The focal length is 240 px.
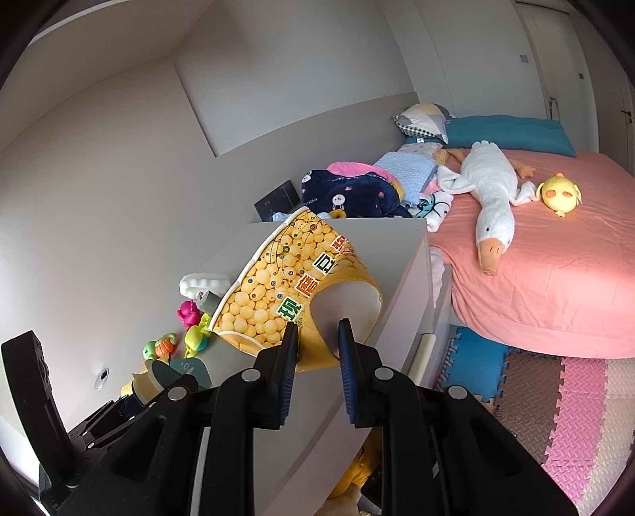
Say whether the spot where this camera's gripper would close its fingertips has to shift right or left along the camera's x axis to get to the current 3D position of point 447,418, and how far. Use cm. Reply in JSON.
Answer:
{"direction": "right", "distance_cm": 3.9}

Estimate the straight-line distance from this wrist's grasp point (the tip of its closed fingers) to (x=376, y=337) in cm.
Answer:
14.5

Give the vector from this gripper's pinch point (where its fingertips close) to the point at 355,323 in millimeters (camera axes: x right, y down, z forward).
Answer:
(20, -5, 7)

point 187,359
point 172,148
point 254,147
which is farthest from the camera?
point 254,147

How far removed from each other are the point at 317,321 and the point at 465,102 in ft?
9.755

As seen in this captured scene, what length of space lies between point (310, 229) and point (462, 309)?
2.683 ft

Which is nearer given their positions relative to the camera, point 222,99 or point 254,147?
point 222,99

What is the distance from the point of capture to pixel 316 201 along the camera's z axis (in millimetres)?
726

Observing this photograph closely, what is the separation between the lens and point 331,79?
36.14 inches

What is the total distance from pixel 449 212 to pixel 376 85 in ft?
3.690

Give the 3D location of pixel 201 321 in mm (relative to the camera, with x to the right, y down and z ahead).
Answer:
(-180, 82, 338)

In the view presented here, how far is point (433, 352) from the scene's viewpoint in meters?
0.598

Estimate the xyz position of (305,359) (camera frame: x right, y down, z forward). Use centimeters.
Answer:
(-0.7, 4.8, 12.1)

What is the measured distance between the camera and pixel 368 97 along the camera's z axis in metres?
1.197

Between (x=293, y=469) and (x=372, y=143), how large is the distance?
56.06 inches

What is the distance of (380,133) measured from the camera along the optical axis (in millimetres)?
1302

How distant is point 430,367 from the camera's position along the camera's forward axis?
0.586 metres

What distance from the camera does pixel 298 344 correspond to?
4.66 inches

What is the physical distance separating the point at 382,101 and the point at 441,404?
1.770 meters

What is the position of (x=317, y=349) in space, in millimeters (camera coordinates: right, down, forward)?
(0, 41, 119)

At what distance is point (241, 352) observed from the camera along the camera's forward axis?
0.292 metres

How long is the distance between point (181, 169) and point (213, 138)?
0.130m

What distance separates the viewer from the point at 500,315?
2.199 ft

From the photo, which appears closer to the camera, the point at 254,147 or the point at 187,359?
the point at 187,359

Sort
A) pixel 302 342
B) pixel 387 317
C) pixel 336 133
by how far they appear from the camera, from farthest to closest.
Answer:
pixel 336 133 > pixel 387 317 > pixel 302 342

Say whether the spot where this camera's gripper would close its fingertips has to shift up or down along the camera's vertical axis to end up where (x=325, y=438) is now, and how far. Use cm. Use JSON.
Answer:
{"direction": "down", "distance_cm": 12.7}

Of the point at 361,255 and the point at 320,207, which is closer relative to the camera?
the point at 361,255
